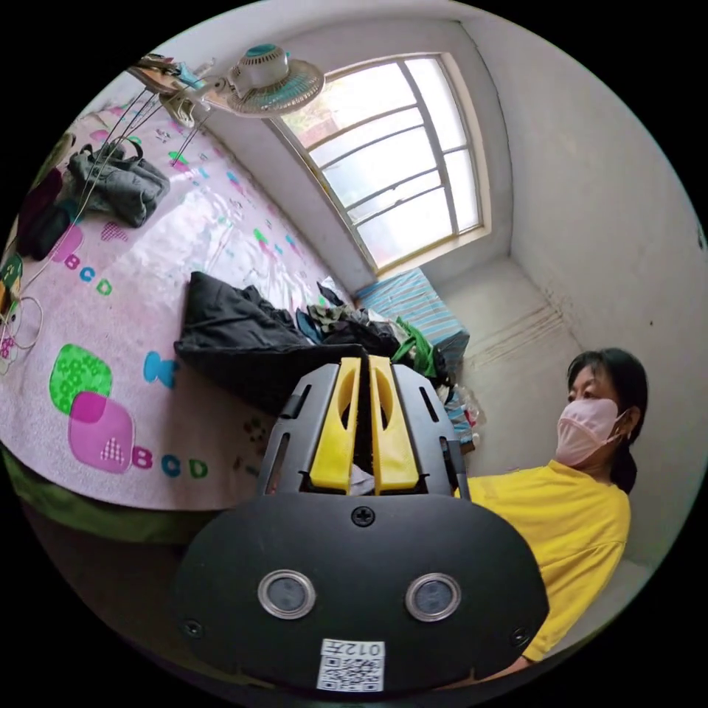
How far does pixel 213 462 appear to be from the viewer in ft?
1.227

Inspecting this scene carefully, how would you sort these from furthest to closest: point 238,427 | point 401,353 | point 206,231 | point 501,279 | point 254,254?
point 501,279
point 401,353
point 254,254
point 206,231
point 238,427

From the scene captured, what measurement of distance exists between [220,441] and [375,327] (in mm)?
1265

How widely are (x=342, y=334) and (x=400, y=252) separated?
2.506 metres

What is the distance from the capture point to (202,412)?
414mm

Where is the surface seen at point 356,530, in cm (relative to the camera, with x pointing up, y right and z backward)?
(-4.5, 0.0, -4.4)

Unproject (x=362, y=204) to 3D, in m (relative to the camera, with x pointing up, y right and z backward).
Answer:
(2.076, 0.071, -2.311)

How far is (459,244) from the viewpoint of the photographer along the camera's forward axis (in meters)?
2.909

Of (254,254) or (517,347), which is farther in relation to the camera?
(517,347)

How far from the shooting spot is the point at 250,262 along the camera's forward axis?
0.958m

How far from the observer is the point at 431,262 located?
3080mm

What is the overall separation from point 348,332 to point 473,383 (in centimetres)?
233.3

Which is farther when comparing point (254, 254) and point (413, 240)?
point (413, 240)

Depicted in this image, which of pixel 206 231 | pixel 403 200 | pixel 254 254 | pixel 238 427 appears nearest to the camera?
pixel 238 427

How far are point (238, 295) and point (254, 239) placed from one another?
2.500 feet

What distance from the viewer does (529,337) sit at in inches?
101.17

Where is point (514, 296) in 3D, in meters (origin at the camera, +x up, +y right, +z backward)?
(1.110, 2.723, -2.868)

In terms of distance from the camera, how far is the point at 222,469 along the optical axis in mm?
386

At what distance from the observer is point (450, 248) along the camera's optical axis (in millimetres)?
2946

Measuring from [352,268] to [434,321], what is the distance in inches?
55.96

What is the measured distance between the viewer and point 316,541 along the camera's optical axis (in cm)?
4.1

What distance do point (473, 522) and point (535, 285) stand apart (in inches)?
172.82
